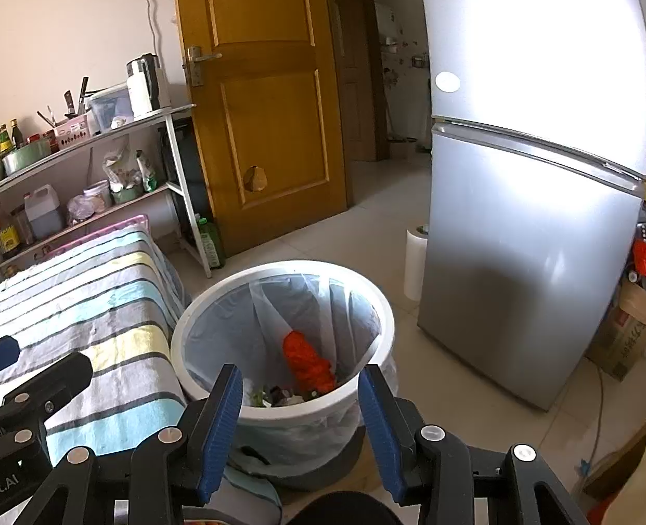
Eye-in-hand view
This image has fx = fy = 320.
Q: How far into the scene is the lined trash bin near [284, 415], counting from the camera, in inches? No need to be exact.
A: approx. 9 in
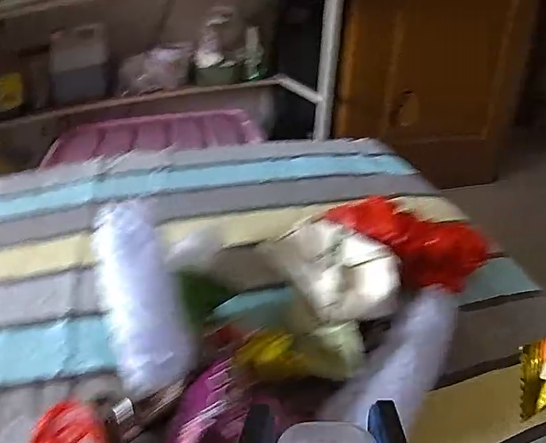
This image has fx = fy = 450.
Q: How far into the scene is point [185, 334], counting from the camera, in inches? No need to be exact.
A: approx. 7 in
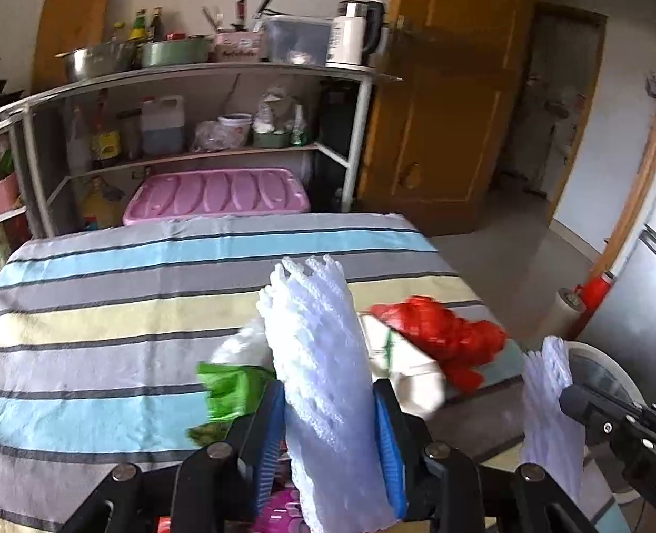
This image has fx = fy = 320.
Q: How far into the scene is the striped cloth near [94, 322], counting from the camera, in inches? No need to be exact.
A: approx. 9 in
